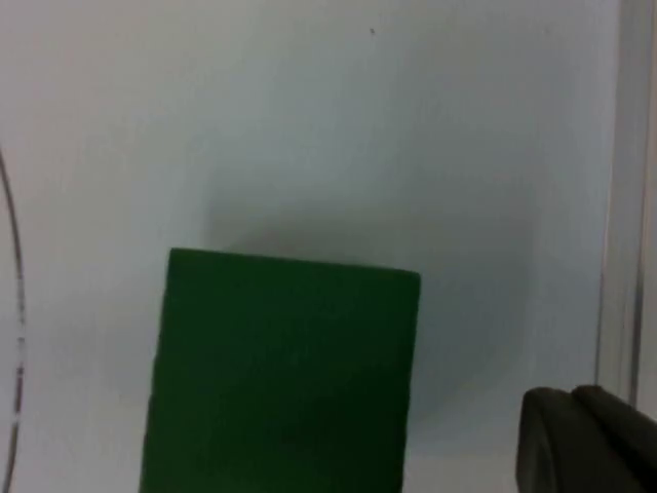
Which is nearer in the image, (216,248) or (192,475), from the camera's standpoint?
(192,475)

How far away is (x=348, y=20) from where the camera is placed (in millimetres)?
180

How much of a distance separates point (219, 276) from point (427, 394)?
0.252 ft

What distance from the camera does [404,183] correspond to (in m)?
0.176

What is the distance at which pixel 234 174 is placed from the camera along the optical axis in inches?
6.95

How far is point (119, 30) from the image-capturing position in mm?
180

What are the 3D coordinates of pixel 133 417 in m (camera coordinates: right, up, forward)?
(-0.053, -0.042, 0.172)

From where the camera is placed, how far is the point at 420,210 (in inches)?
6.91

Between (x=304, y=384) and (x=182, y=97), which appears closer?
(x=304, y=384)

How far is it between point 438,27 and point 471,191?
48 millimetres

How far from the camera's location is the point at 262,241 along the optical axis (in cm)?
17.5

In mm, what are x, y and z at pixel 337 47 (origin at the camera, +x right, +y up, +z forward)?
(3, 62, 179)

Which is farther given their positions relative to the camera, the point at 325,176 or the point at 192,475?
the point at 325,176

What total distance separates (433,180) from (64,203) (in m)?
0.104

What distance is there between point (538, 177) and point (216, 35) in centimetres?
10.0

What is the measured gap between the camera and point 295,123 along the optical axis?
178 millimetres

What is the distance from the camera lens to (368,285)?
122mm

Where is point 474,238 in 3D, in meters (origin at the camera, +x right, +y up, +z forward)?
(0.041, 0.007, 0.175)

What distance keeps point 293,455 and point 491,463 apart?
0.074 metres

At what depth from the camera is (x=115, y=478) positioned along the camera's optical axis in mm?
171

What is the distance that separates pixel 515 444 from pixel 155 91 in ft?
0.459
